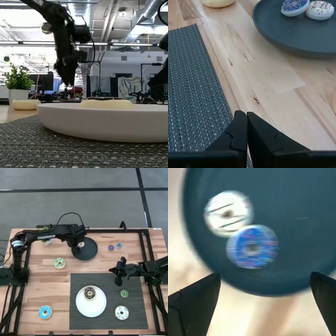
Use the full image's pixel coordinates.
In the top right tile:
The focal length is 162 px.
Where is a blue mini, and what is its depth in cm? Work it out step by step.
Pixel: (295, 7)
Opposite edges: (281, 8), (306, 8)
Apparent size = 306 − 281 = 25 px
True size ≈ 4.5 cm
Distance from the camera = focal length × true size / apparent size = 162 × 4.5 / 25 = 29.2 cm
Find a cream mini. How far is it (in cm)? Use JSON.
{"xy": [319, 10], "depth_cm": 28.5}
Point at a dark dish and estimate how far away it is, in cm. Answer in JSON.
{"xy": [319, 36], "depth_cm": 26.8}
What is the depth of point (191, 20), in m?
0.330
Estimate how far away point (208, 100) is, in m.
0.206
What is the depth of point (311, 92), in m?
0.207
